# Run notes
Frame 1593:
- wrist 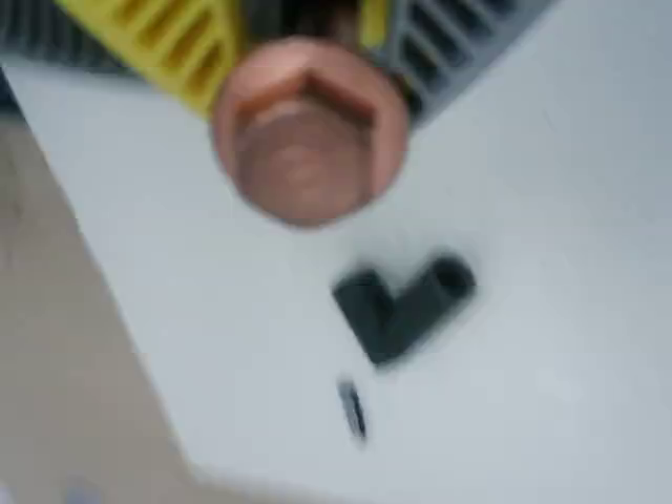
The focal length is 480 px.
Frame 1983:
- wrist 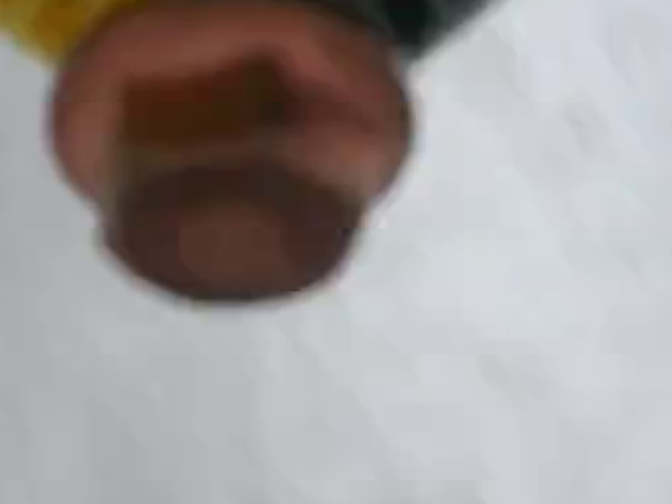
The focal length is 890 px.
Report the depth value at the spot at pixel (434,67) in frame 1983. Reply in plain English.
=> Roughly 18.5 centimeters.
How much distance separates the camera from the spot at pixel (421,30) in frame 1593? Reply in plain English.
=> Roughly 7.4 centimeters.
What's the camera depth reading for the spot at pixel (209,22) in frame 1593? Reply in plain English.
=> 7.7 centimeters, roughly.
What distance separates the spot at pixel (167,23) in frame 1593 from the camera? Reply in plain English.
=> That's 7.5 centimeters.
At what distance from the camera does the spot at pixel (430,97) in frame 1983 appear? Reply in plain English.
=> The camera is 18.7 centimeters from the spot at pixel (430,97) in frame 1983.
